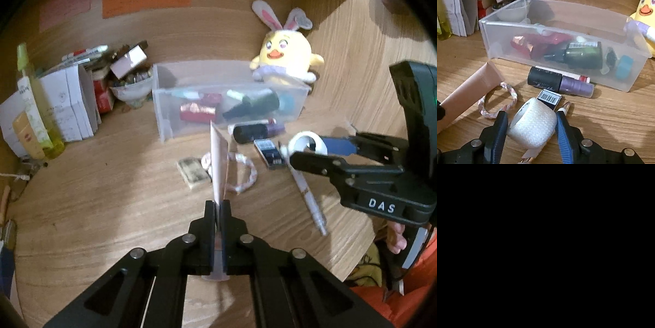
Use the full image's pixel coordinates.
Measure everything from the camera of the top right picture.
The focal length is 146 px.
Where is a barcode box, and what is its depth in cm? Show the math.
Location: (549, 98)
Edges: (540, 91), (559, 104)
Size in pixels = √((559 − 540)² + (104 − 91)²) = 23 px
Physical size ≈ 3.0 cm
Distance from the camera = focal length × physical size ÷ size in pixels = 146 × 3.0 ÷ 23 = 19.0 cm
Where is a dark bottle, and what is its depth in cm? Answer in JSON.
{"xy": [582, 54], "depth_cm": 18.4}
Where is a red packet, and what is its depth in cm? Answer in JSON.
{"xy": [532, 43], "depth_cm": 20.6}
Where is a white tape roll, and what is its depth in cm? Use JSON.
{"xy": [532, 125], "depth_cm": 9.7}
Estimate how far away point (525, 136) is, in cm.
9.5
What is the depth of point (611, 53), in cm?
16.1
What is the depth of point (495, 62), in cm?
25.7
